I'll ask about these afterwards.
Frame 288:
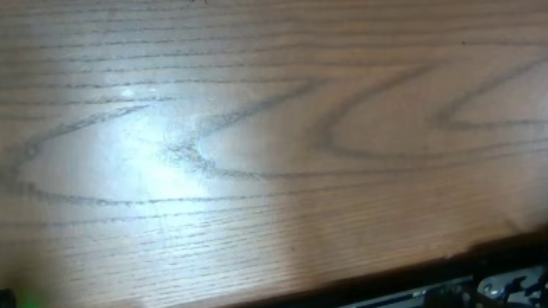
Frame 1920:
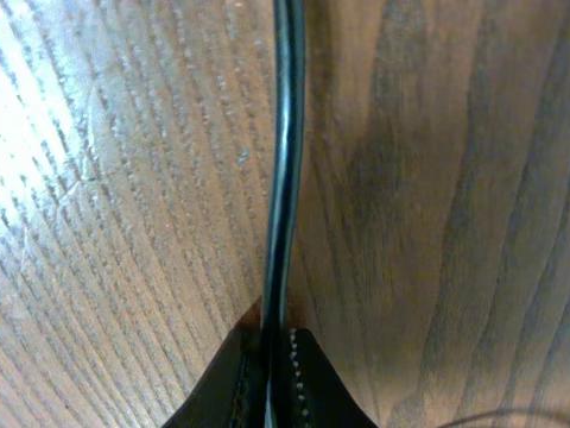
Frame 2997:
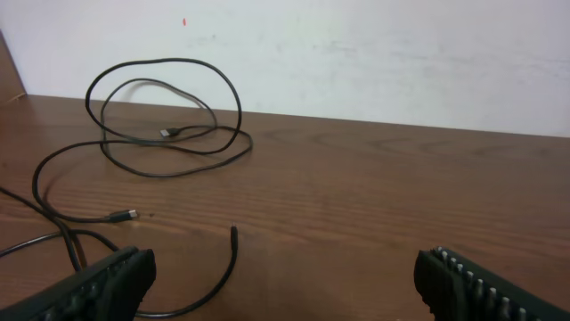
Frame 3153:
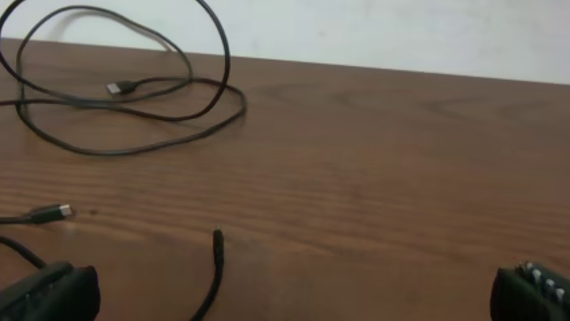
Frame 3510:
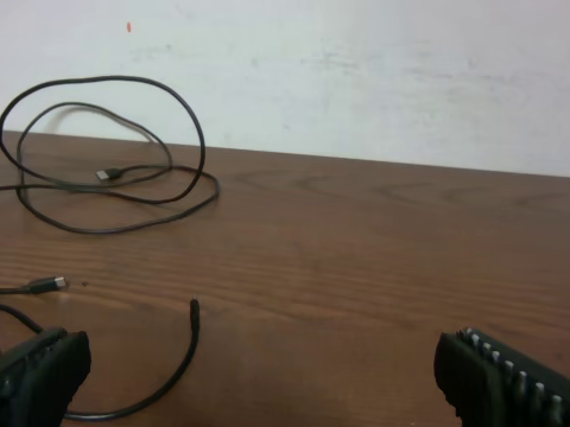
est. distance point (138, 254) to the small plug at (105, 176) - 16.4 cm
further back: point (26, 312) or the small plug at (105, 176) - the small plug at (105, 176)
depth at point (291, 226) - 44.3 cm
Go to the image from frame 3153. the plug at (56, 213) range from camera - 33.4 cm
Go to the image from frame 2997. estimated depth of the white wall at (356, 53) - 54.9 cm
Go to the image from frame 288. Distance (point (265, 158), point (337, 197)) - 7.5 cm
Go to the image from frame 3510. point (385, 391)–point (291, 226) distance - 21.1 cm
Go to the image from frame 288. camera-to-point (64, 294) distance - 31.7 cm
